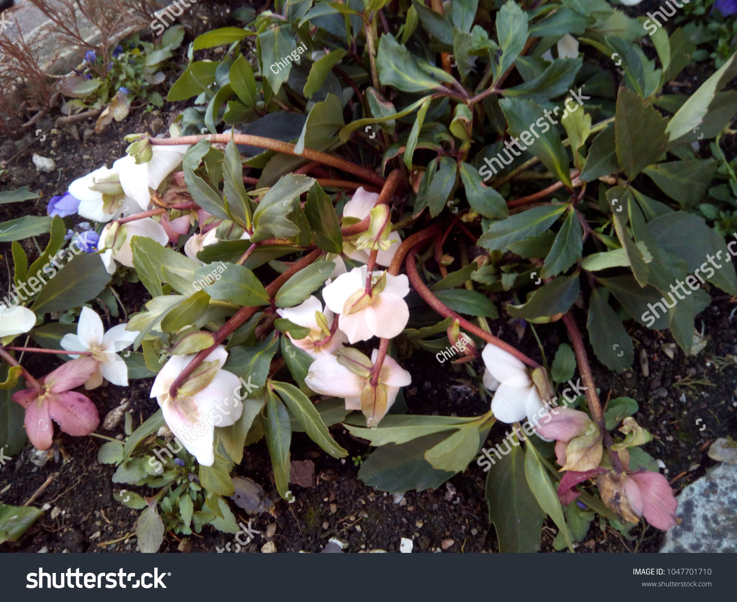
Distance of the white flower seen at (x=200, y=404) from the lens?
A) 444 mm
B) 239 mm
Answer:
A
Does pixel (x=175, y=193) or pixel (x=37, y=100) sit farther from the camera?
A) pixel (x=175, y=193)
B) pixel (x=37, y=100)
Answer:
B
From this vantage point, how far off is the green leaf seen at (x=545, y=490)?
A) 4598 mm
B) 1018 mm
C) 479 mm
D) 2164 mm
Answer:
C
Work out how much farther pixel (x=331, y=497) lies from the camera than the white petal seen at (x=333, y=378) does.
A) 73 mm
B) 111 mm
C) 48 mm
Answer:
B
